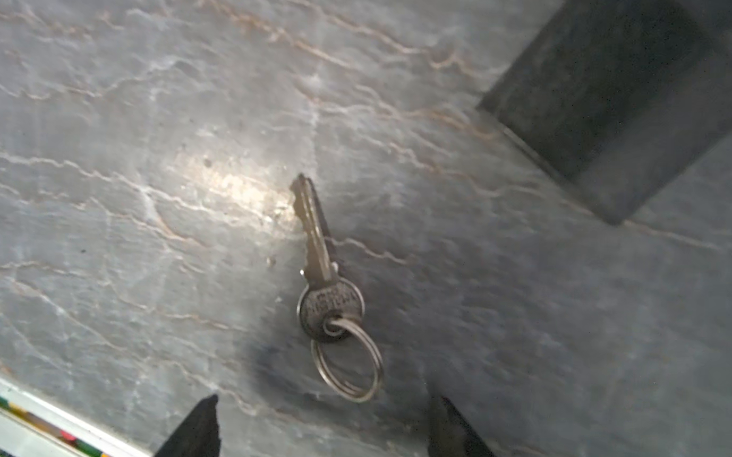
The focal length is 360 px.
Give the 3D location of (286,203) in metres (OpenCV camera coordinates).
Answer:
(-0.020, -0.006, 0.086)

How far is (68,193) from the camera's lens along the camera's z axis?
0.09m

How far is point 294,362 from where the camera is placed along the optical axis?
0.332ft

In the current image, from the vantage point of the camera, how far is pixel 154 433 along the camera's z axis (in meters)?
0.12

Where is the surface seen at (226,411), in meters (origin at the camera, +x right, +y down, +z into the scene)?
(-0.045, 0.054, 0.111)

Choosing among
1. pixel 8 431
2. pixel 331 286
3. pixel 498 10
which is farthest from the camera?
pixel 8 431

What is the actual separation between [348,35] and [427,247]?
0.154 feet

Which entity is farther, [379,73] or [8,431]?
[8,431]

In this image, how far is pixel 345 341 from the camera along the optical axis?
9.7cm

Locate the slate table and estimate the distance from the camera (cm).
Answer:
(28, 73), 8.2 cm

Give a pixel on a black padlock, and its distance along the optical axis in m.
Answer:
[624,90], 0.062 m

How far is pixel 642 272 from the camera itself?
0.273 feet

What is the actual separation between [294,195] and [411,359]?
0.05 metres

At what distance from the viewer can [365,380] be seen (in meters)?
0.10

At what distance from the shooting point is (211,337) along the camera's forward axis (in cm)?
10.2

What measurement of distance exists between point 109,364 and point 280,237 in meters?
0.08

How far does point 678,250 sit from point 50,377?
185 millimetres

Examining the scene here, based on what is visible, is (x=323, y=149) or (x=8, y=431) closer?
(x=323, y=149)

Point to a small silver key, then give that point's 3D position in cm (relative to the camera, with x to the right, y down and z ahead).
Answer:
(318, 244), at (-1.2, 0.4, 8.8)

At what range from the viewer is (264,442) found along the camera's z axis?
0.371 feet
